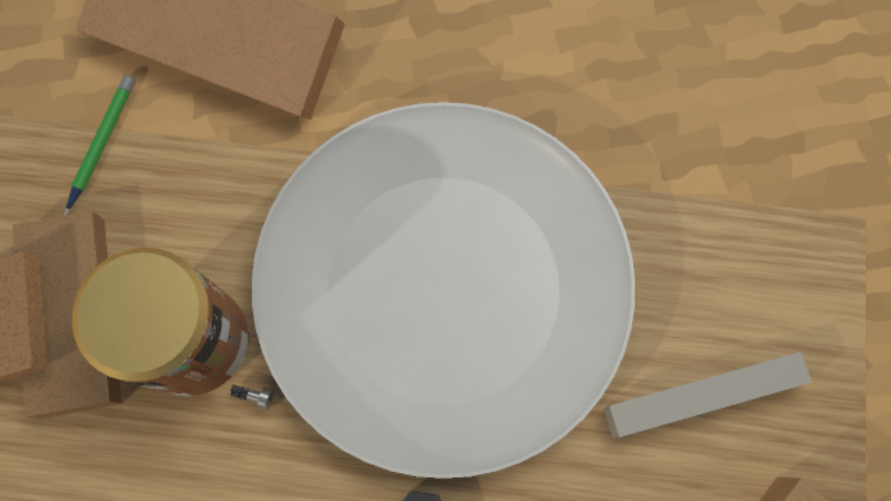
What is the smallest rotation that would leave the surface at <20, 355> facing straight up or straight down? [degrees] 26
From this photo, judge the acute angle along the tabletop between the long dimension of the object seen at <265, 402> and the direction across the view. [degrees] 16
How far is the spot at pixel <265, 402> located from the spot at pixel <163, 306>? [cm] 11
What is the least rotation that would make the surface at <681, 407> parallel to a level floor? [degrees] 0
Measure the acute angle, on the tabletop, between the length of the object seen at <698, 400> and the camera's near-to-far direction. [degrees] 72
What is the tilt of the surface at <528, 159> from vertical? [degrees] 62
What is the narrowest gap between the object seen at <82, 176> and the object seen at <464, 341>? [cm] 14
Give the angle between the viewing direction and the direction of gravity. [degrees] 14
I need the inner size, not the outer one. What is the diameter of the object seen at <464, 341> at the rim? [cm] 24
